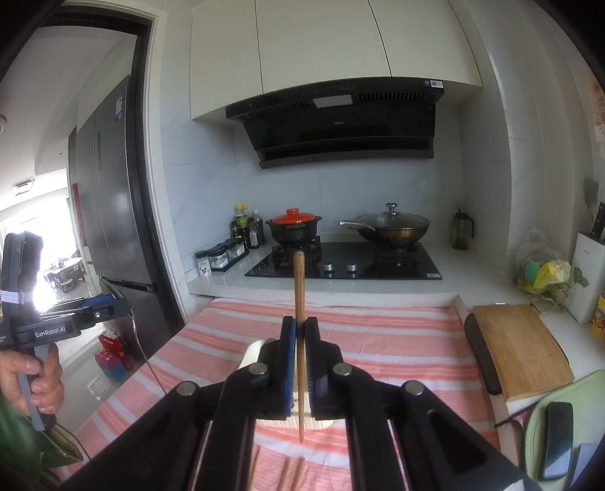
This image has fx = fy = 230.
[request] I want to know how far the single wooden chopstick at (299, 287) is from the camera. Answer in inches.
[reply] I'd estimate 5.3 in.
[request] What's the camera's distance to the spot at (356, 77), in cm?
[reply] 62.6 cm.
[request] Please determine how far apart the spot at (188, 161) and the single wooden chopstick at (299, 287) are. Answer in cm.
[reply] Somewhere around 101.9 cm.
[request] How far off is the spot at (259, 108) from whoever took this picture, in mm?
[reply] It's roughly 785 mm from the lens.
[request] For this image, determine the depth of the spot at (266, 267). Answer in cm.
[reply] Somewhere near 98.6 cm.
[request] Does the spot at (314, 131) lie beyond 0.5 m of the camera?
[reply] yes
